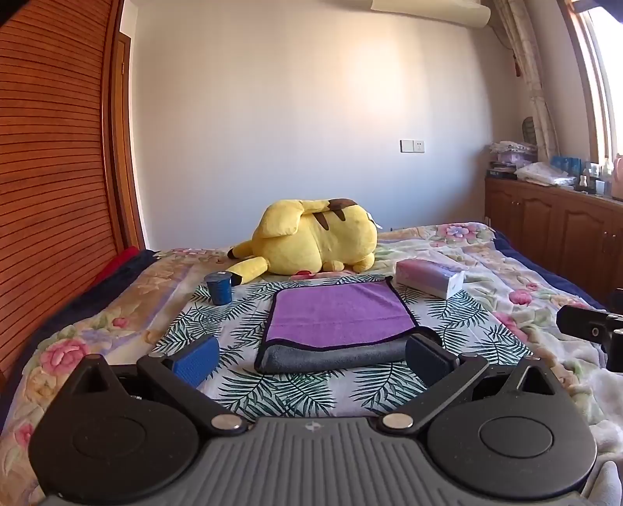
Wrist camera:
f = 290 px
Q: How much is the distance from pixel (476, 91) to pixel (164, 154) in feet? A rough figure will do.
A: 7
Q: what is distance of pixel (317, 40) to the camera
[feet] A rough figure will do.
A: 5
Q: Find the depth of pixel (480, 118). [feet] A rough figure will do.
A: 5
